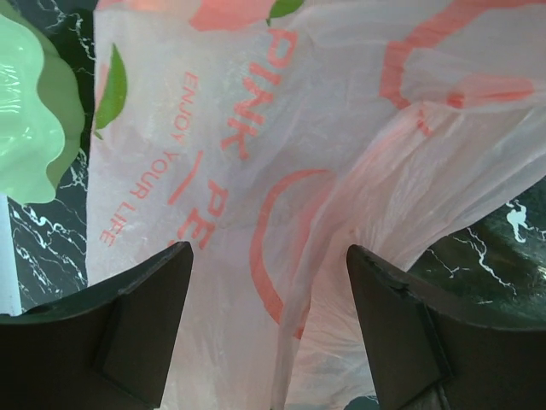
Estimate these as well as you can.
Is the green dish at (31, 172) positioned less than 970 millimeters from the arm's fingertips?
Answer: Yes.
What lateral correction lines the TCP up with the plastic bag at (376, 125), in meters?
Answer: 0.047 meters right.
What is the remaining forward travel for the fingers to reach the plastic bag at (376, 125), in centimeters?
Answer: 4.2 centimeters.
